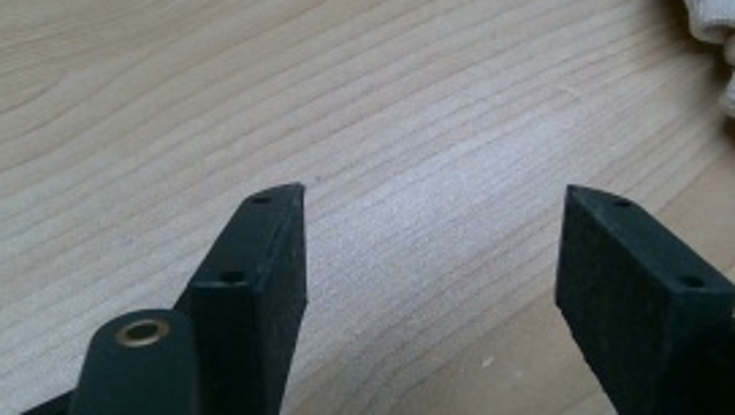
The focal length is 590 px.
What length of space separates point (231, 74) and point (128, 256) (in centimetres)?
5.9

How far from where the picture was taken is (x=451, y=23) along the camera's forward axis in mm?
180

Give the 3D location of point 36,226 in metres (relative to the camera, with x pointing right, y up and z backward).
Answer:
(-0.077, -0.004, -0.137)

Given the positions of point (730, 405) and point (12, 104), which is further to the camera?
point (12, 104)

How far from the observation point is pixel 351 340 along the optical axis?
127 mm

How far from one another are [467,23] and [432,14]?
0.011 meters

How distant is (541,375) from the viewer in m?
0.125

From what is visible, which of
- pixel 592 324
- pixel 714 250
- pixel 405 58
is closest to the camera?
pixel 592 324

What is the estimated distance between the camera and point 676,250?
7.6 cm

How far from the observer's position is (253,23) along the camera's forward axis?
0.575 feet

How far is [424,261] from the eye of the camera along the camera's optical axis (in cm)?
13.8

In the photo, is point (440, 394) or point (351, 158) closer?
point (440, 394)

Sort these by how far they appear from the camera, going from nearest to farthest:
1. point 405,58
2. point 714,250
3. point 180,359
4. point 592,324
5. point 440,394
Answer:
point 180,359 < point 592,324 < point 440,394 < point 714,250 < point 405,58

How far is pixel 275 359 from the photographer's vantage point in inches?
3.13

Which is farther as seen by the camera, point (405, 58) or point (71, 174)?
point (405, 58)

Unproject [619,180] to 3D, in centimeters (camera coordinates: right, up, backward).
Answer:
(6.6, 0.7, -15.3)

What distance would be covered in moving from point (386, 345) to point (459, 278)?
0.077 feet

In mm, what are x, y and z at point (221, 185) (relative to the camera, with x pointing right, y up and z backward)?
(-36, 5, -145)

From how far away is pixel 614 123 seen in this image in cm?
16.2

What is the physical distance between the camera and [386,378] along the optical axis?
12.3cm

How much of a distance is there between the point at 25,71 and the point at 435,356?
0.133 meters

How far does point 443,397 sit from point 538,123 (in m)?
0.080
